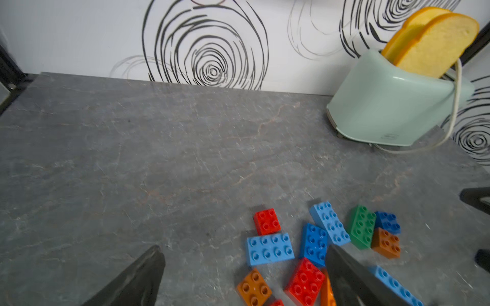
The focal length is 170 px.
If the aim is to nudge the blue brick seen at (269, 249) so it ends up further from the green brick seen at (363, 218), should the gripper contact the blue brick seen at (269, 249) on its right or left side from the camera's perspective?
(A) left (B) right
B

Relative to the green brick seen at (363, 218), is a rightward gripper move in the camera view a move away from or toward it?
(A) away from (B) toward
B

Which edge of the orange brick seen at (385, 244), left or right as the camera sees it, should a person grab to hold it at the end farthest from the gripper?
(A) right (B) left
A

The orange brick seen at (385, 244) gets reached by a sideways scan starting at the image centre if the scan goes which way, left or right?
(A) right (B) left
A

